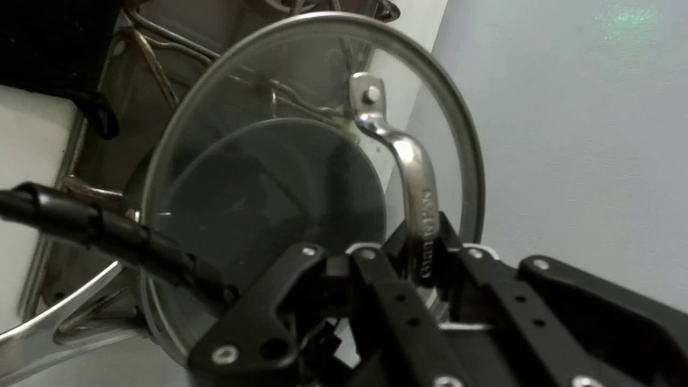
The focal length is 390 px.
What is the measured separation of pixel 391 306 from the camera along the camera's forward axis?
93 mm

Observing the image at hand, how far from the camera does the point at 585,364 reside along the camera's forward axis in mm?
73

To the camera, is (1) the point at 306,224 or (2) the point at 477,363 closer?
(2) the point at 477,363

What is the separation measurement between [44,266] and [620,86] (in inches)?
17.86

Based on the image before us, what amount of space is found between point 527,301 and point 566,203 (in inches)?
10.90

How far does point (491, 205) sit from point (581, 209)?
0.076 meters

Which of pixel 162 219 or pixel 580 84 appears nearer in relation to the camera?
pixel 162 219

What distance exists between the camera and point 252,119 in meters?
0.148

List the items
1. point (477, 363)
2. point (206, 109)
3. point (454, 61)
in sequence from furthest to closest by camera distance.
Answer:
point (454, 61) → point (206, 109) → point (477, 363)

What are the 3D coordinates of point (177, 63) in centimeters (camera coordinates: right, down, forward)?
(-12.8, -10.0, 29.8)

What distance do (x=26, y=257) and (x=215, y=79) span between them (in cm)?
21.7

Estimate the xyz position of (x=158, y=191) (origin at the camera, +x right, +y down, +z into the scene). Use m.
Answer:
(-0.064, -0.001, 0.135)

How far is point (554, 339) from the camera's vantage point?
8.0 centimetres

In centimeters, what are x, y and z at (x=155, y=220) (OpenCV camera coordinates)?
(-6.6, 0.9, 13.6)

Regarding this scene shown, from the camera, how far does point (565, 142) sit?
0.343 metres

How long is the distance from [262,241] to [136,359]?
0.764 ft

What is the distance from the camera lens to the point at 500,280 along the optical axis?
0.106m

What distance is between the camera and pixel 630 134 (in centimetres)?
31.5

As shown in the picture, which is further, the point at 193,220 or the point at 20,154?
the point at 20,154

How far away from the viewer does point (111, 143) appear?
10.79 inches

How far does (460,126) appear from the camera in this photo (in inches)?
7.17

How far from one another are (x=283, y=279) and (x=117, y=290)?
0.215 metres

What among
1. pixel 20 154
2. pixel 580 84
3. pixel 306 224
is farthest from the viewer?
pixel 580 84
